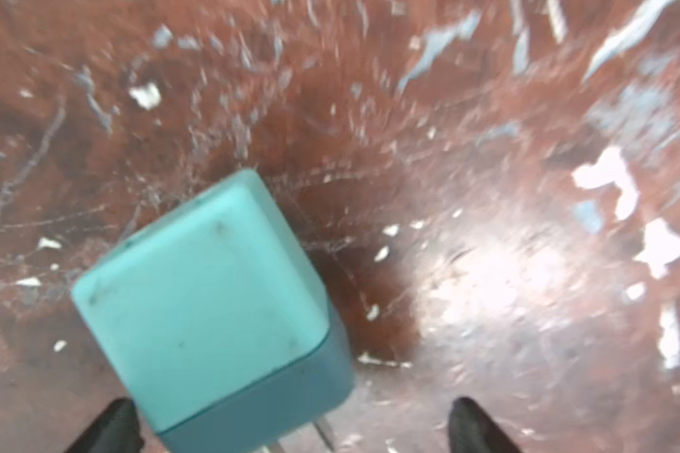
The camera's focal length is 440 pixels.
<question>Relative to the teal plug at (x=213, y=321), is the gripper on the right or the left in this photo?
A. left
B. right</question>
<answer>B</answer>
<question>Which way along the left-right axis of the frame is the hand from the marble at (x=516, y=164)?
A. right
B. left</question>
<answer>B</answer>
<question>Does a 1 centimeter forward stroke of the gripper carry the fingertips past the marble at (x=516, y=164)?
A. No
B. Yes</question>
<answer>A</answer>
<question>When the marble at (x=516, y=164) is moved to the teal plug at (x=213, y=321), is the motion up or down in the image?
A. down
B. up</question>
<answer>A</answer>
